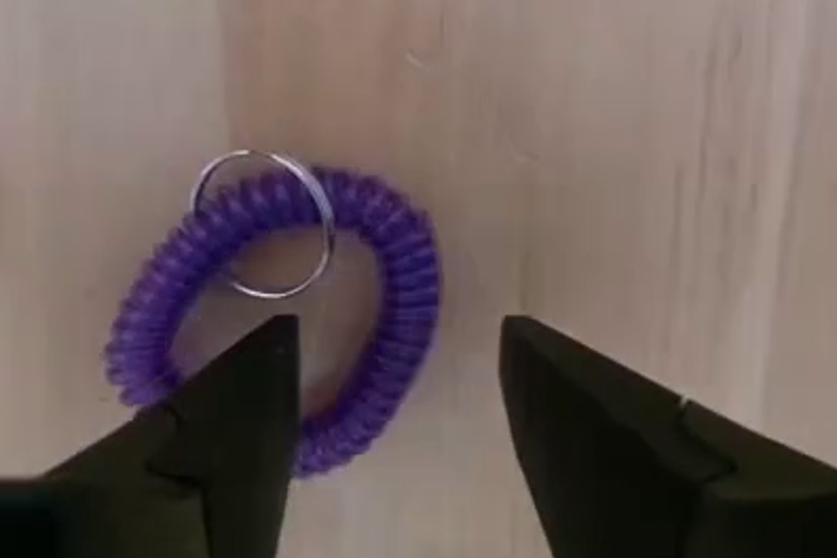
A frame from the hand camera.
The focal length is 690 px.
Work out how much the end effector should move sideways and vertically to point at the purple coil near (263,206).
Left by 2.2 centimeters and up by 2.4 centimeters
